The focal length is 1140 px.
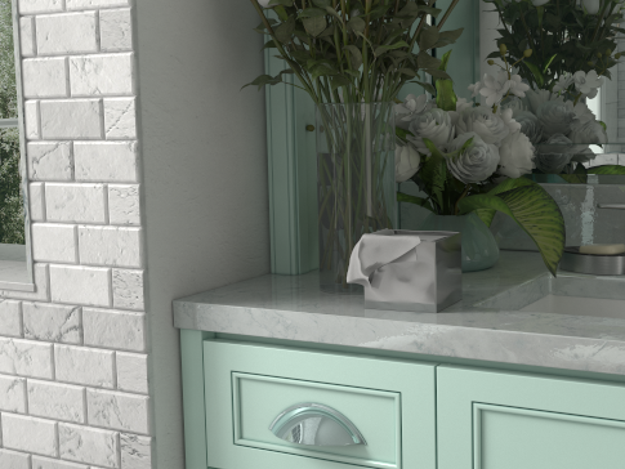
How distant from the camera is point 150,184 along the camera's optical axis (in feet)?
5.80

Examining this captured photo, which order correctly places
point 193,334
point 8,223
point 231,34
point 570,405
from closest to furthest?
point 570,405
point 193,334
point 231,34
point 8,223

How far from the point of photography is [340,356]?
1687mm

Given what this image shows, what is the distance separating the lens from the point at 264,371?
176 cm

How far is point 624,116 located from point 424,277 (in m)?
0.70

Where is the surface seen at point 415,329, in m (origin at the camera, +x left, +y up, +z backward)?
(-0.14, -0.13, -1.61)

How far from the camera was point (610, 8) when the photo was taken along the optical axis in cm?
214

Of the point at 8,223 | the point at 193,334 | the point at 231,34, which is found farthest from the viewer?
the point at 8,223

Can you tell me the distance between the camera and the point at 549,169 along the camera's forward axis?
7.29ft

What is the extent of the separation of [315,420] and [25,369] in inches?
21.2

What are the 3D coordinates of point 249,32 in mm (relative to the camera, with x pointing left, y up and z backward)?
(111, 351, -1989)

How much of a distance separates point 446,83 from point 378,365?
1.86 feet

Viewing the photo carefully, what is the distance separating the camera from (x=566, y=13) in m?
2.18

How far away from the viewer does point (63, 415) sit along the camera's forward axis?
1.88m

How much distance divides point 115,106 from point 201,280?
0.33 metres

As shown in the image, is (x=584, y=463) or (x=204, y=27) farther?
(x=204, y=27)

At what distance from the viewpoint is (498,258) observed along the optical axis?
2069 millimetres

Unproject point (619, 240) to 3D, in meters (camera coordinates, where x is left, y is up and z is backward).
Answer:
(-0.58, -0.01, -2.17)

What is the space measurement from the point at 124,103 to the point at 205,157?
0.20 metres

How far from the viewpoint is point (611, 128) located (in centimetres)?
217

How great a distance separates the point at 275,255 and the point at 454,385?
0.56 m

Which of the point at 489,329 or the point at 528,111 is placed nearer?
the point at 489,329

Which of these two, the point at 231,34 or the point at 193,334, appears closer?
the point at 193,334
